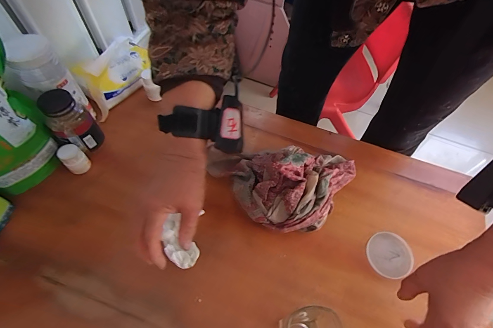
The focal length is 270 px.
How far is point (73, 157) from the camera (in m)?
0.452
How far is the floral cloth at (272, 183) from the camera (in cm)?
43.5
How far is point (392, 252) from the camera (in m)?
0.434
